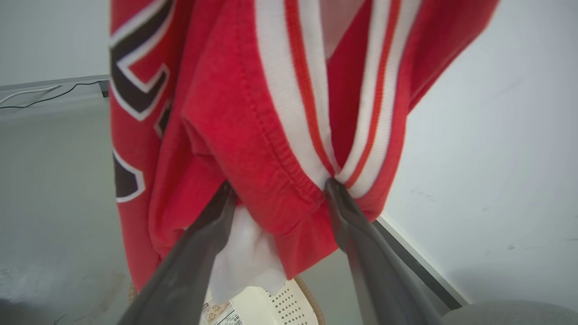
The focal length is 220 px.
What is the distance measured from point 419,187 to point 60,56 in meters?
0.928

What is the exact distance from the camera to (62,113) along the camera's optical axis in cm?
59.4

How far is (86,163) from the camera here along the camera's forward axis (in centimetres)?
53.1

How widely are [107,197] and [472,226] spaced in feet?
2.714

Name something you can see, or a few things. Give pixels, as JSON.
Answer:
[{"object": "jersey", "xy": [271, 136]}, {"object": "cable", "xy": [42, 90]}]

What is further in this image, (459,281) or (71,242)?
(459,281)

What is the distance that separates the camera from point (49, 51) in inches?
18.66

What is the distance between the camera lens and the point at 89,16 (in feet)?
1.628

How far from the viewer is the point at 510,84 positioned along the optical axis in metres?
0.354

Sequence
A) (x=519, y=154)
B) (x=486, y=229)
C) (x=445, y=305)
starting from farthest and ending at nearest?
(x=445, y=305) → (x=486, y=229) → (x=519, y=154)

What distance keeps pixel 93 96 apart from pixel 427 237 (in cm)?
103.5

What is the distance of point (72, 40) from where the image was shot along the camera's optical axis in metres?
0.500

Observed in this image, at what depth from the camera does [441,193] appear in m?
0.499

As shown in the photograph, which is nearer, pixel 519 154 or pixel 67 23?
pixel 519 154

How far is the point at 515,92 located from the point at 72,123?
101.4 centimetres

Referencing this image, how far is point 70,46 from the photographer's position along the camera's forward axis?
50.1 centimetres

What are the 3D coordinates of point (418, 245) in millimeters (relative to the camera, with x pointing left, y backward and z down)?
(-344, -583, 177)

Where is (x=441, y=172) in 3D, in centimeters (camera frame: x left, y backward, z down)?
(-33.8, -48.4, -1.5)
